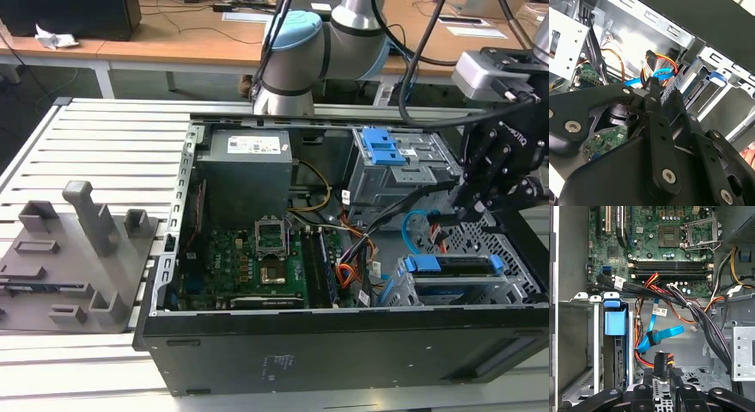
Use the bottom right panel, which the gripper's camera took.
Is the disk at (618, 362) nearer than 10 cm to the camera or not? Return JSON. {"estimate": false}
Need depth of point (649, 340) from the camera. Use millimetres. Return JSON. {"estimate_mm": 253}
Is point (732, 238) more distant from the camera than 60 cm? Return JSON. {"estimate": false}
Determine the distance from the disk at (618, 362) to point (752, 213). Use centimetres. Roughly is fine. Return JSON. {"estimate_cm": 25}
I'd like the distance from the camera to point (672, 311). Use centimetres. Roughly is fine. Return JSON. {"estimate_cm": 35}
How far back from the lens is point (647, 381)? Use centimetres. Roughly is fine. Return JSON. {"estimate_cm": 13}
